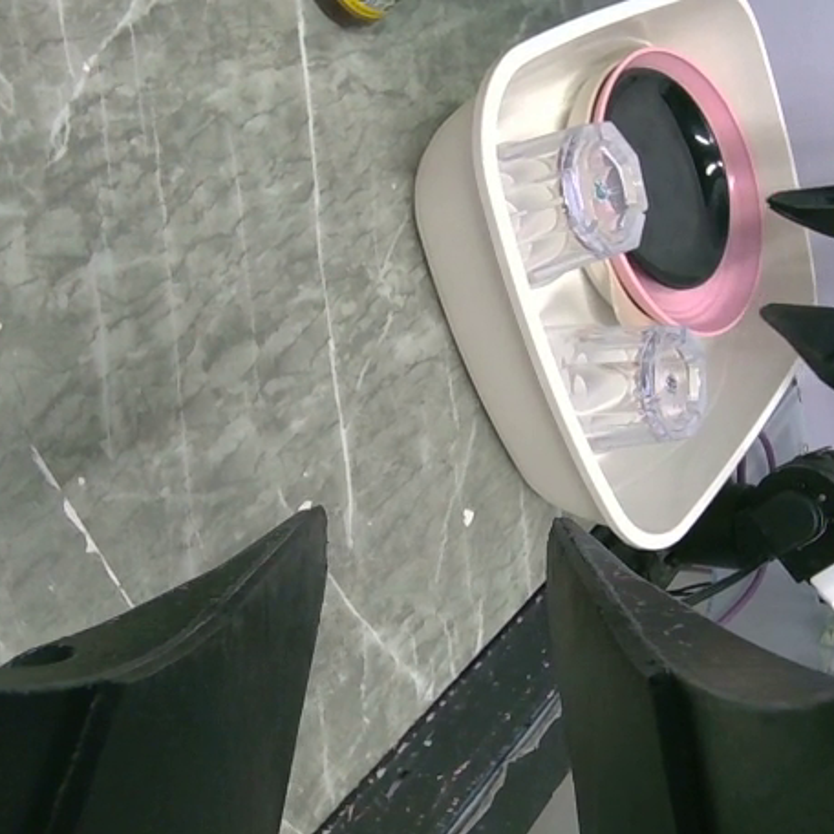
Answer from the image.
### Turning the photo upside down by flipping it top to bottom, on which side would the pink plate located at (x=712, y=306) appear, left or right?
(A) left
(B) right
(B) right

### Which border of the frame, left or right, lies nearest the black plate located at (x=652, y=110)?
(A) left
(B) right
(B) right

